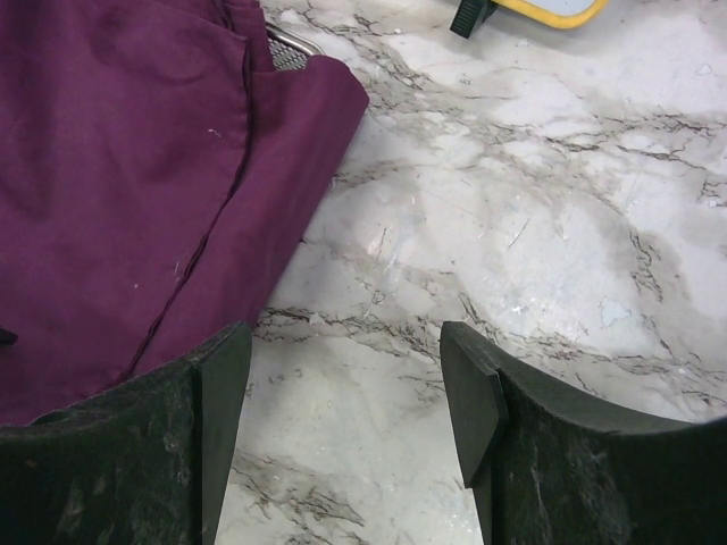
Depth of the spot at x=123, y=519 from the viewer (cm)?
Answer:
roughly 7.0 cm
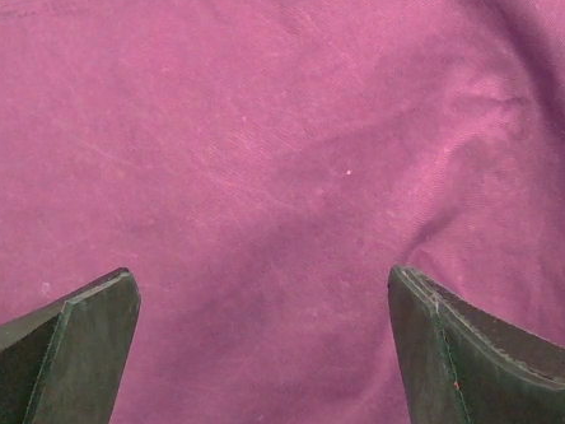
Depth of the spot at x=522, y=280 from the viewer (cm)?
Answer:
roughly 24.7 cm
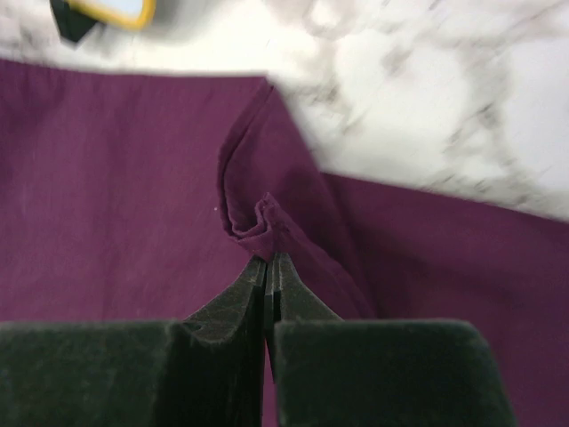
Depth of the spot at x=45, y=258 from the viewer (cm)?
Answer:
roughly 26.8 cm
